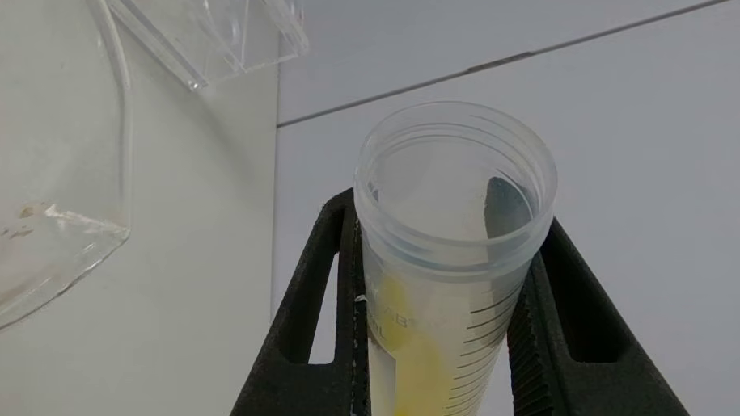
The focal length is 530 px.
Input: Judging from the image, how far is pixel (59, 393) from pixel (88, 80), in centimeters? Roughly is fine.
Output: 13cm
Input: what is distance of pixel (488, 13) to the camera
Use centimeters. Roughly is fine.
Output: 38cm
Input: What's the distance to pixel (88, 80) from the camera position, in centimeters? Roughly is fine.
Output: 24cm
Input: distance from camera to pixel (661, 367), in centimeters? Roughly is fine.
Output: 25cm
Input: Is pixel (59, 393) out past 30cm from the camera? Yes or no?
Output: No
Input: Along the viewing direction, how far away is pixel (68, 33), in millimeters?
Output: 231mm
